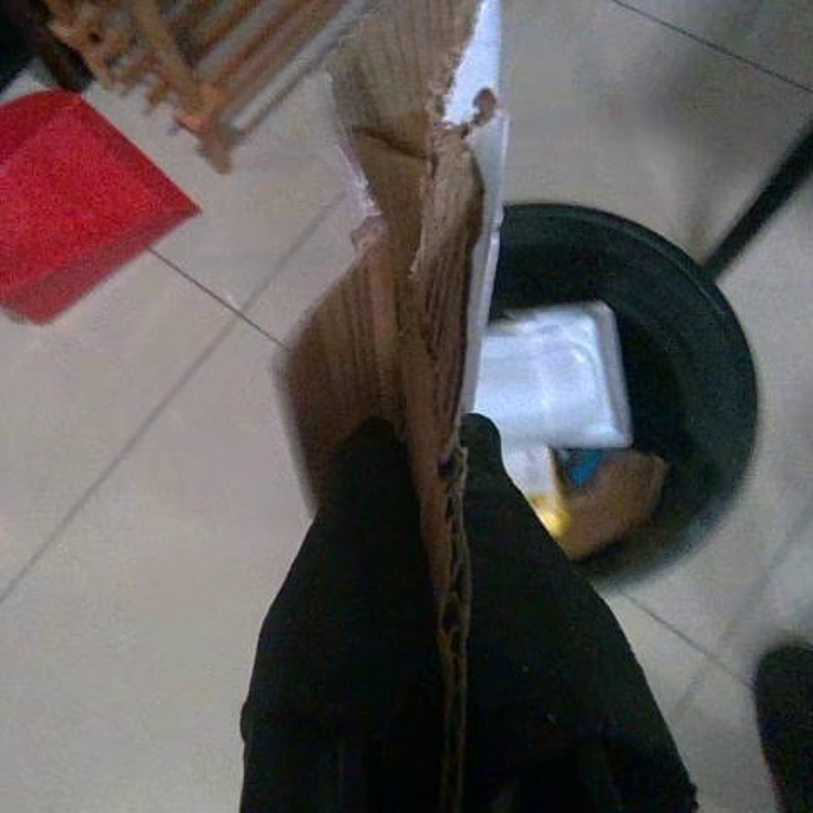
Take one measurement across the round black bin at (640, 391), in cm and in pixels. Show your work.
Real size ≈ 23.3 cm
Edges: (575, 208), (695, 543)
Size in pixels = sqrt((695 - 575)^2 + (543 - 208)^2) = 356 px
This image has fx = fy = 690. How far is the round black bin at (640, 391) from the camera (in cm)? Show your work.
Depth = focal length * real size / size in pixels = 690 * 23.3 / 356 = 45.2 cm
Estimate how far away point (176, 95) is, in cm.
73.3
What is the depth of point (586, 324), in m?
0.49
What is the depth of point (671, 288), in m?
0.45
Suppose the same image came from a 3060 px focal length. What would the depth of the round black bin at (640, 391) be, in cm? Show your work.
Depth = focal length * real size / size in pixels = 3060 * 23.3 / 356 = 200.3 cm
